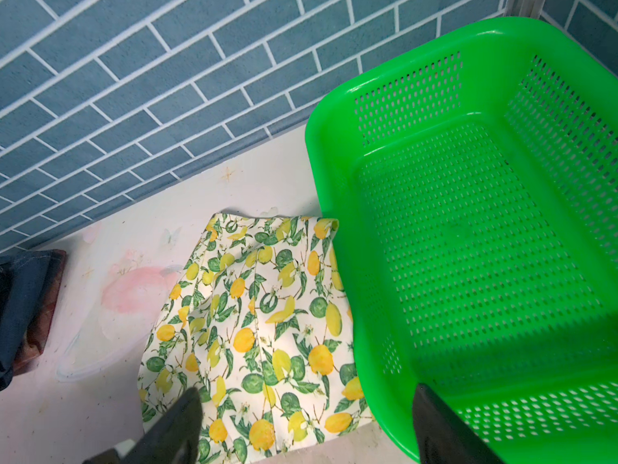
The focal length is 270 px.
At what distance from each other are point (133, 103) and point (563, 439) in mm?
604

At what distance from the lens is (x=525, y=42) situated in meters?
0.30

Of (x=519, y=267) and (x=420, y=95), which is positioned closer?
(x=519, y=267)

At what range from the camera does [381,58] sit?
1.498 ft

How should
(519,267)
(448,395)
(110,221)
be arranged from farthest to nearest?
1. (110,221)
2. (519,267)
3. (448,395)

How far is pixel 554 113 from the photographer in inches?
11.51

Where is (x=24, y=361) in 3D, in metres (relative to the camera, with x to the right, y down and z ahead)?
(-0.491, 0.208, 0.453)

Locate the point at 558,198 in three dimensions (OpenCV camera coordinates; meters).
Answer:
(0.269, -0.034, 0.305)

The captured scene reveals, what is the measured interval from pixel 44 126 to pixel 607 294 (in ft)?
2.48

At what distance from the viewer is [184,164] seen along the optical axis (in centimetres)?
55.3

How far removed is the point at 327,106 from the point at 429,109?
5.52 inches

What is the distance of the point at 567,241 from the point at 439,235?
0.12 m

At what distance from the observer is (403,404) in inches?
8.62

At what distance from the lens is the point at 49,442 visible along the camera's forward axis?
0.39 meters

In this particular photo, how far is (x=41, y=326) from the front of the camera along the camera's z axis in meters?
0.48

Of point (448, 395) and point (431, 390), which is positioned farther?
point (448, 395)

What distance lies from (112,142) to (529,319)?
2.116 feet

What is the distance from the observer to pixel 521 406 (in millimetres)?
225

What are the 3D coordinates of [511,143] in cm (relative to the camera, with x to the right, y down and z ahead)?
(25.1, -10.3, 35.1)

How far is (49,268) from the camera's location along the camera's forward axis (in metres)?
0.51

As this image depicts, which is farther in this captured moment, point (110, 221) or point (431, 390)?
point (110, 221)

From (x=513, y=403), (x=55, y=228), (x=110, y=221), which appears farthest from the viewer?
(x=55, y=228)

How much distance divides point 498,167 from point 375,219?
15.7cm
